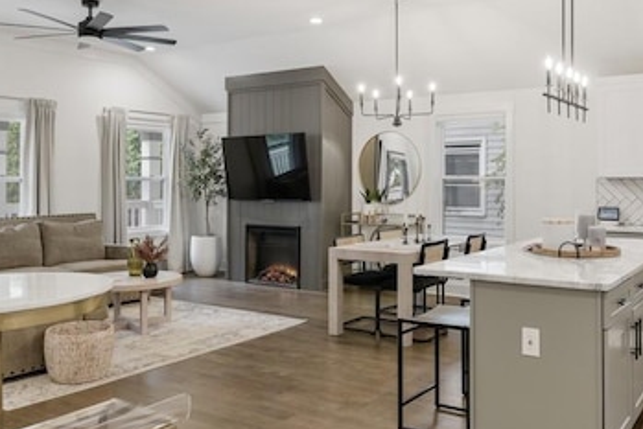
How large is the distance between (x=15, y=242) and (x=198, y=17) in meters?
2.96

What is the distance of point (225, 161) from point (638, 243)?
18.8 ft

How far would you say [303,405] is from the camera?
3984mm

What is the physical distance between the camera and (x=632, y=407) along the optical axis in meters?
3.19

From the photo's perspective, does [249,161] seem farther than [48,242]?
Yes

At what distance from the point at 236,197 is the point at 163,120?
1.73m

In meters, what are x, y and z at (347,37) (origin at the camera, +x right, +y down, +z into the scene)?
(0.30, -2.00, 7.00)

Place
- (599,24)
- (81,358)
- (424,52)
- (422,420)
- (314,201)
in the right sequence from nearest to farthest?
(422,420)
(81,358)
(599,24)
(424,52)
(314,201)

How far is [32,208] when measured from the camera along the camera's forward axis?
779 centimetres

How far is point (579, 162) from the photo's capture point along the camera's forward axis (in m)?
6.44

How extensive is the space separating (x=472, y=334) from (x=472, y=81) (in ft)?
15.0

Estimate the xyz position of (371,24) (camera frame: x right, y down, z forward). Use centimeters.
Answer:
(54, -203, 661)

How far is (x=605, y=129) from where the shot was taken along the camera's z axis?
598 cm

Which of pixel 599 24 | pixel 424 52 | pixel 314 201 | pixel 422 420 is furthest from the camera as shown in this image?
pixel 314 201

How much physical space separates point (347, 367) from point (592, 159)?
139 inches

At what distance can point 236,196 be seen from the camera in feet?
28.3

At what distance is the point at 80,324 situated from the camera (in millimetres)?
4835

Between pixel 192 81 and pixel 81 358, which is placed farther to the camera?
pixel 192 81

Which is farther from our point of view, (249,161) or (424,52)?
(249,161)

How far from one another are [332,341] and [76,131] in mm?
4750

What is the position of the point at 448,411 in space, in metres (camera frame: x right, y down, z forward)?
(0.77, 1.18, 3.78)

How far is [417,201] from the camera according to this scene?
778 cm

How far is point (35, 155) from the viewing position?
779 centimetres
